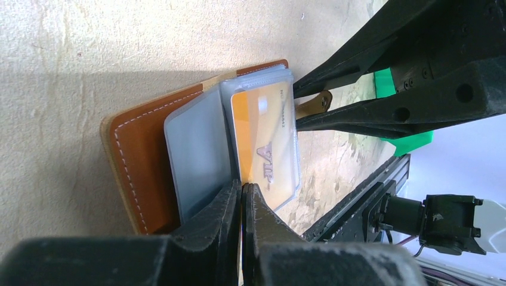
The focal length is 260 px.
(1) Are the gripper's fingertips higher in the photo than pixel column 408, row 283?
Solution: yes
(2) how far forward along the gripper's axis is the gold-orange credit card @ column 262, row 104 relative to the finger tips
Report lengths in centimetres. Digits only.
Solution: 3.7
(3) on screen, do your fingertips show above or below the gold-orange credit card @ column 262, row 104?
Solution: below
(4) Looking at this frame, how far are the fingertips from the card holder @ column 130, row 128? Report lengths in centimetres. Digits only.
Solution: 7.0
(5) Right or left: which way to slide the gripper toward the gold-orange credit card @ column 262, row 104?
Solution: right
